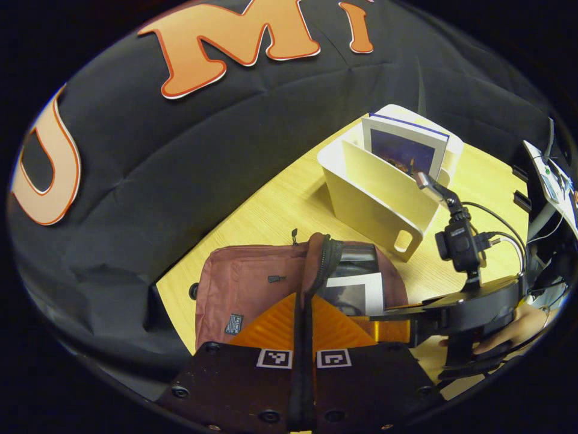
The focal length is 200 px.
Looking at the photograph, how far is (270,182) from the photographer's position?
60.9cm

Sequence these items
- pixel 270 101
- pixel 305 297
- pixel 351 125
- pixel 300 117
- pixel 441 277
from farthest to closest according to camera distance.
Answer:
1. pixel 351 125
2. pixel 300 117
3. pixel 270 101
4. pixel 441 277
5. pixel 305 297

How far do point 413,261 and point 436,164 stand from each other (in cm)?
22.9

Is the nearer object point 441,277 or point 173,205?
point 441,277

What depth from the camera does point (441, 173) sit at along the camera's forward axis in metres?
0.301

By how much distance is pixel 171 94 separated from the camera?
208 mm

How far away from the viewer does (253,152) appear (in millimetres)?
452

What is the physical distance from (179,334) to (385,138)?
717 mm

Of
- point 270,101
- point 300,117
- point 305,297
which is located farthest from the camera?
point 300,117

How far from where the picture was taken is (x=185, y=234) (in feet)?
1.511

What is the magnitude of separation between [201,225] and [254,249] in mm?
225

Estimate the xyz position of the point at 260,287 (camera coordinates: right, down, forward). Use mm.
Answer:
(-54, 148, 331)

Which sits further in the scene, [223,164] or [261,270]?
[223,164]

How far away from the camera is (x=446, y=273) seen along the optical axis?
0.292 meters

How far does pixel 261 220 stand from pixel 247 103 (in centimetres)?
34.2

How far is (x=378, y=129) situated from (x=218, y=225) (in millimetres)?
507

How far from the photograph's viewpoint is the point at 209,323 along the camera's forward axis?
0.953 feet

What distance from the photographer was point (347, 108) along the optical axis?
576 millimetres

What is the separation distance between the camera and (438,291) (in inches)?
11.01

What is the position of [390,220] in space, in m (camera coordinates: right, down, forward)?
(0.172, 0.007, 0.295)

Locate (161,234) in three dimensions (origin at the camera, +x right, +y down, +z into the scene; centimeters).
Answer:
(-31.4, 4.6, 39.5)

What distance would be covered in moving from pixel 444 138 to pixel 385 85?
705 millimetres

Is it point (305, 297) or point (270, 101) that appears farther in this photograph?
point (270, 101)
